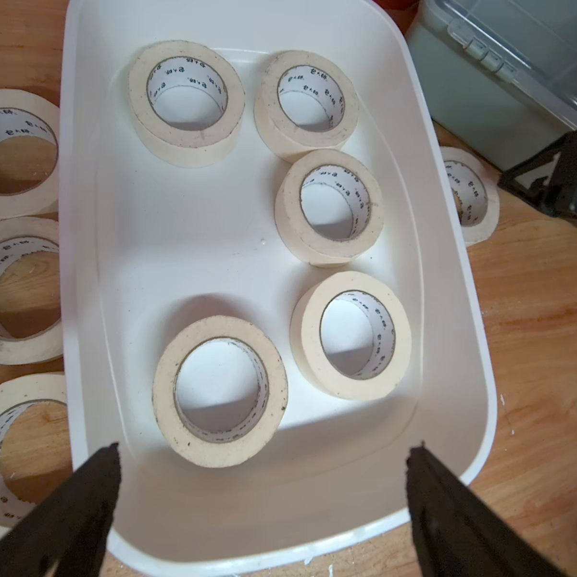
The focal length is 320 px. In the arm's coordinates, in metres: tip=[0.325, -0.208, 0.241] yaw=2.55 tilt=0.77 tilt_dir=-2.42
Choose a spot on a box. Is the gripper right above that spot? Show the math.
Box: pixel (461, 360)
Where the gripper would land: (203, 402)
Offset right in the picture ≈ 0.228 m
Offset up in the picture ≈ 0.034 m
Picture right, in the arm's axes = (cos(yaw), sin(yaw)) = (cos(2.55), sin(2.55)) = (-0.830, 0.558)
Picture up, in the arm's axes = (-sin(yaw), cos(yaw)) = (-0.558, -0.830)
Move = offset right · picture right + offset up · picture up = 0.228 · (-0.830, 0.558) + 0.034 · (-0.558, -0.830) = (-0.208, 0.099) m
New position = tip + move = (0.325, -0.208) + (-0.208, 0.099) = (0.117, -0.109) m
Distance to move = √((-0.208)² + 0.099²) = 0.230 m
Lined up (within 0.02 m)? 0.230 ≥ 0.02, so no
